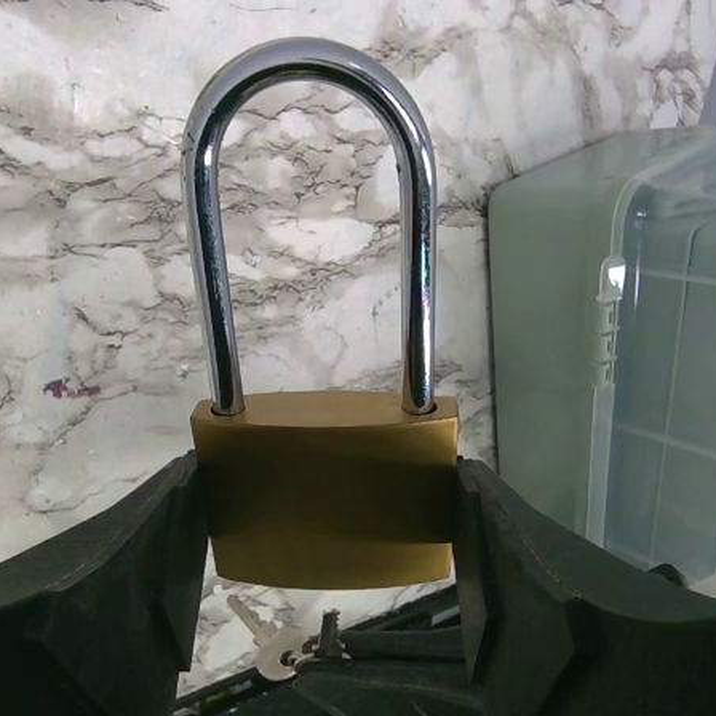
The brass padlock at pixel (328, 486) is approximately 4.4 centimetres in width.
